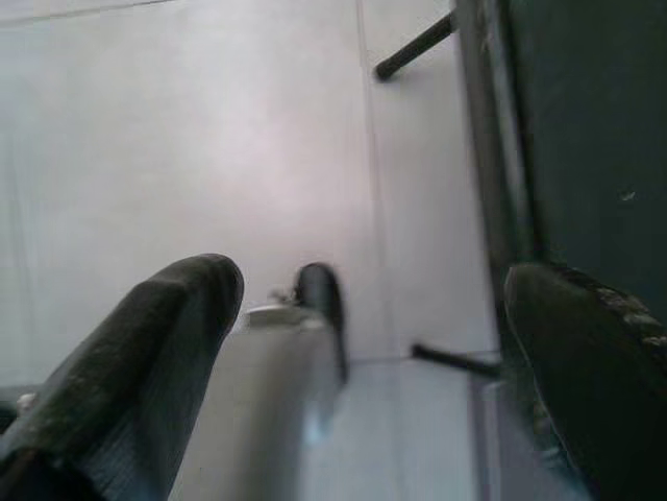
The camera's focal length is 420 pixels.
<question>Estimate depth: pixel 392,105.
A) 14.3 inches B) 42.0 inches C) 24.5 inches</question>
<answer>C)</answer>
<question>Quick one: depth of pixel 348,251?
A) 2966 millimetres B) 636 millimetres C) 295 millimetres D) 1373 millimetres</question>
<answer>B)</answer>
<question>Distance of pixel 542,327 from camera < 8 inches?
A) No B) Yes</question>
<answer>B)</answer>
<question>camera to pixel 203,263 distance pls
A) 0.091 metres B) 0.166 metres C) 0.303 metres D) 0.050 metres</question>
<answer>A)</answer>
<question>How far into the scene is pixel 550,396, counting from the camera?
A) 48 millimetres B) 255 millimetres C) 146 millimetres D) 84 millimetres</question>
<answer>D)</answer>
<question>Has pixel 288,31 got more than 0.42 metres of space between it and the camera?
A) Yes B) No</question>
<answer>A)</answer>
